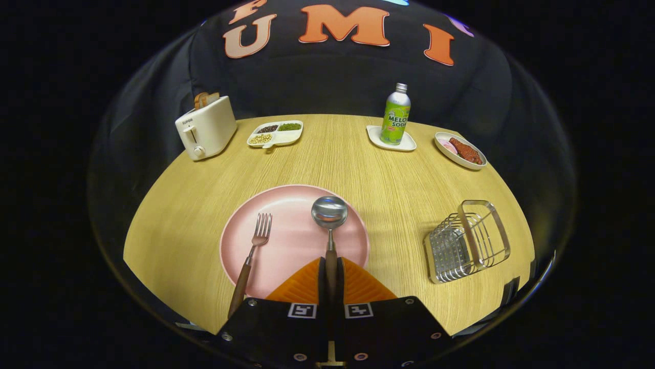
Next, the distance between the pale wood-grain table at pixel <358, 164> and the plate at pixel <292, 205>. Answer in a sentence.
The estimated distance from the plate at pixel <292, 205> to the pale wood-grain table at pixel <358, 164> is 7.0 in.
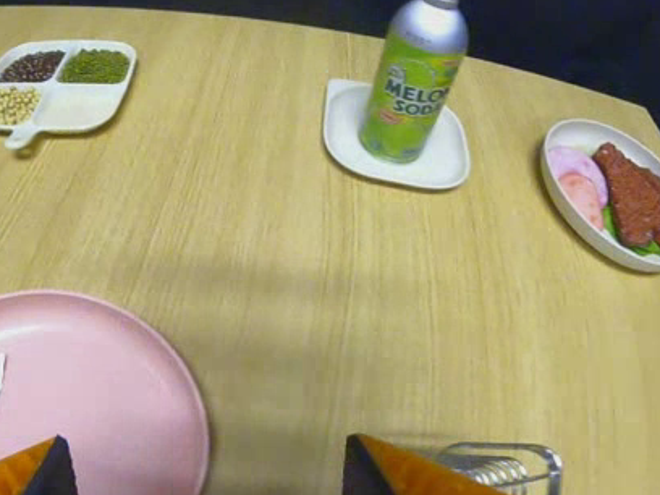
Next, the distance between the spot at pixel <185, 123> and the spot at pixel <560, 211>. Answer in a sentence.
The estimated distance from the spot at pixel <560, 211> to the spot at pixel <185, 123> is 13.9 in.
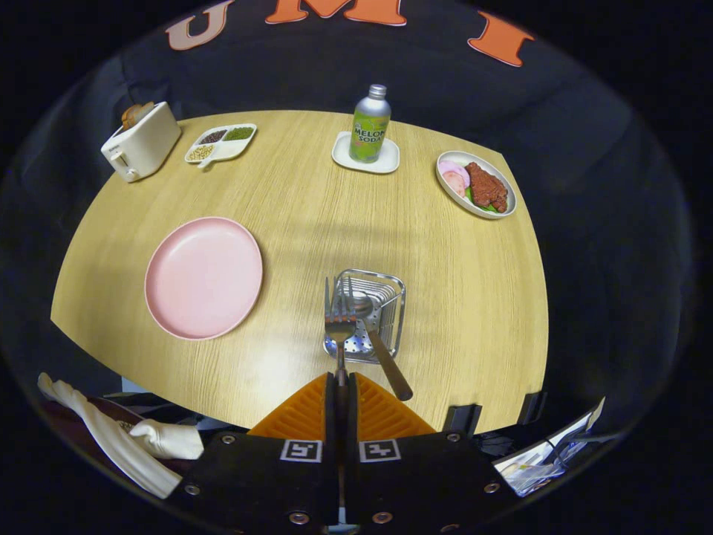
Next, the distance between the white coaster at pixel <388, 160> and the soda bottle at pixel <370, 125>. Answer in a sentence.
The estimated distance from the soda bottle at pixel <370, 125> to the white coaster at pixel <388, 160> is 4.8 in.
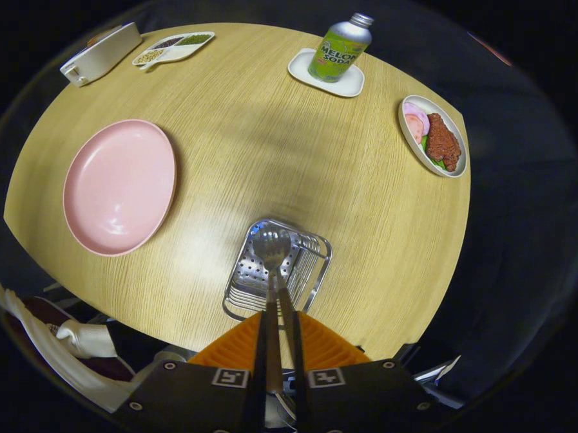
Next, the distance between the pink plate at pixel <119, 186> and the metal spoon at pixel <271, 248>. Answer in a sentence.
The estimated distance from the metal spoon at pixel <271, 248> to the pink plate at pixel <119, 186> is 9.2 in.
